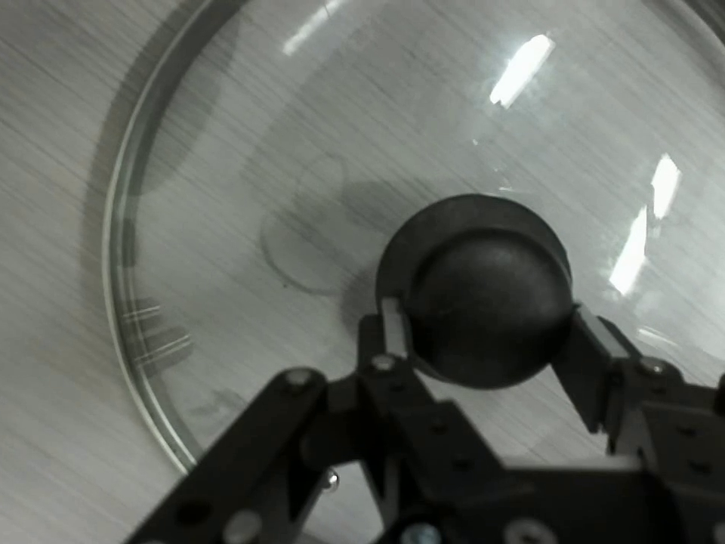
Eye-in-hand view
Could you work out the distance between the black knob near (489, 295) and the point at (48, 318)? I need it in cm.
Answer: 16.8 cm.
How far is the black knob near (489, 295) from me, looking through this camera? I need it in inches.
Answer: 5.8 in.
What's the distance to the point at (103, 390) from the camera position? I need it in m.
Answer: 0.221 m.
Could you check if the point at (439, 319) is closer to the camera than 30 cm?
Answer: Yes.
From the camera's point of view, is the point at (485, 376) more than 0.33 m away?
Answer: No.
